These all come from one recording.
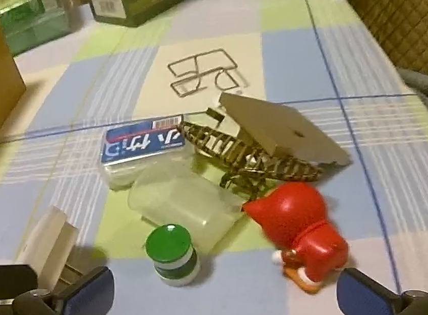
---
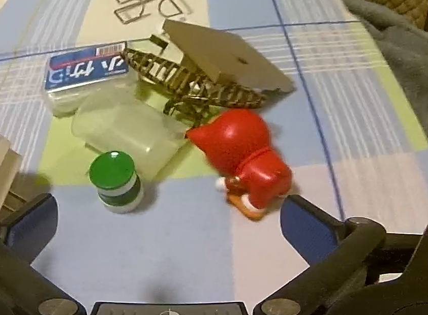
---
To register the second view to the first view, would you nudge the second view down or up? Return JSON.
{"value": "down"}
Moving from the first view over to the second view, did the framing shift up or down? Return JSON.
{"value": "down"}
